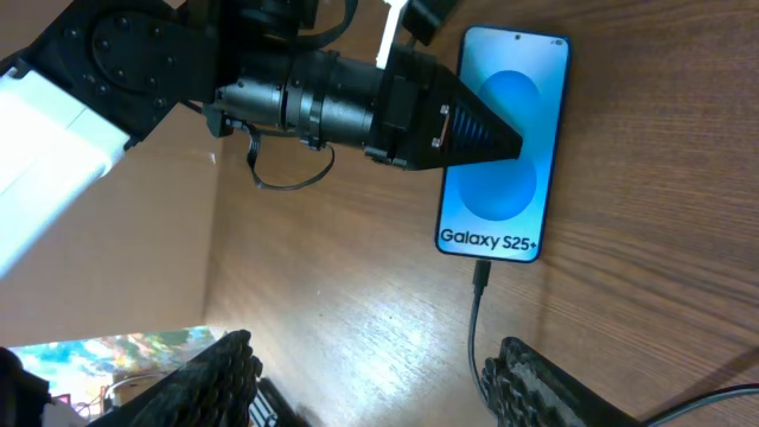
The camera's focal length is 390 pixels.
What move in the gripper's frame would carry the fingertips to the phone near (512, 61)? Right: 9.5cm / up: 5.6cm / forward: 21.9cm
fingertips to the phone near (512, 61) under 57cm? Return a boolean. True
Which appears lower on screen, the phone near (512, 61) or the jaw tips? The jaw tips
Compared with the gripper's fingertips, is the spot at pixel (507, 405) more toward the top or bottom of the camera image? Bottom
